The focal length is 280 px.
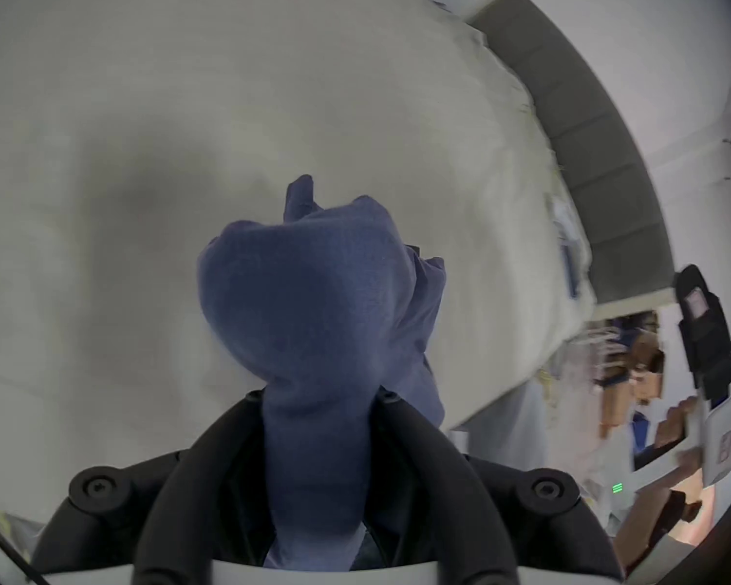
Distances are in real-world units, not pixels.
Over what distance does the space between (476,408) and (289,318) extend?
314mm

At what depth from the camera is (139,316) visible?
0.135m

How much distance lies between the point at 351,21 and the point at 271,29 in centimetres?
17.1

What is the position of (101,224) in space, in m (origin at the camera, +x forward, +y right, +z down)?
(0.120, -0.172, -0.040)

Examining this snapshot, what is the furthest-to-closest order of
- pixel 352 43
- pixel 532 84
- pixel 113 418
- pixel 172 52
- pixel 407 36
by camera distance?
1. pixel 532 84
2. pixel 407 36
3. pixel 352 43
4. pixel 172 52
5. pixel 113 418

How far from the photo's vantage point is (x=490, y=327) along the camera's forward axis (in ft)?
1.125

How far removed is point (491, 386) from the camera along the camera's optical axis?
0.336 meters

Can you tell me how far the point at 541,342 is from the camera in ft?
1.446

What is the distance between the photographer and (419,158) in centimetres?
30.3

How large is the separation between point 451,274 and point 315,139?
203 millimetres

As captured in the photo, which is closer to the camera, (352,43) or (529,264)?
(352,43)

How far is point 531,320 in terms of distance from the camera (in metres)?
0.418

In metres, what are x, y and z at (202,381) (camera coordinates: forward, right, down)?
(0.156, -0.104, 0.062)

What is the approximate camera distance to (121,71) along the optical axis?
0.376 feet

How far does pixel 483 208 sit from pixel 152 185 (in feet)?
1.296

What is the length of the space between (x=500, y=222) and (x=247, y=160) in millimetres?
369

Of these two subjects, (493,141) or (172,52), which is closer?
(172,52)

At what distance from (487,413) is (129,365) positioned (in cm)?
38.7

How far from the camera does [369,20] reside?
1.035ft

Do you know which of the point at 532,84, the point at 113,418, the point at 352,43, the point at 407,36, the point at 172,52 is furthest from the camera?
the point at 532,84

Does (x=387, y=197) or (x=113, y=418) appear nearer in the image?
(x=113, y=418)

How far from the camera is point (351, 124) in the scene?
250mm

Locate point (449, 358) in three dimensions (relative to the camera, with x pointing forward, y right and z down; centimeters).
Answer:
(28.9, 9.1, 7.2)
